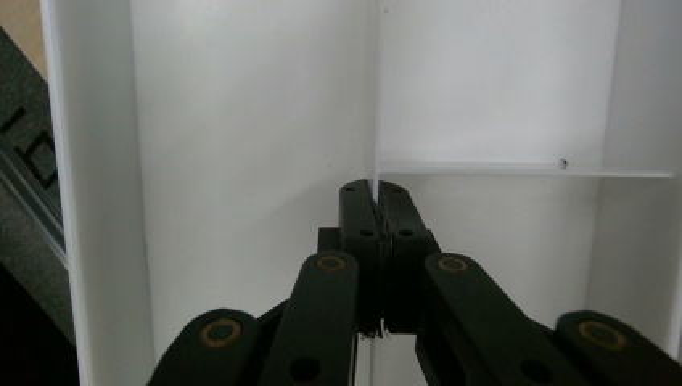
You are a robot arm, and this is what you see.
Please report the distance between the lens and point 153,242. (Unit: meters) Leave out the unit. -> 0.191
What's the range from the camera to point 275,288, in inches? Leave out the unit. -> 7.6
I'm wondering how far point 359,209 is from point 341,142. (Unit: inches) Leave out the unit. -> 3.4
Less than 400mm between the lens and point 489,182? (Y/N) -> Y
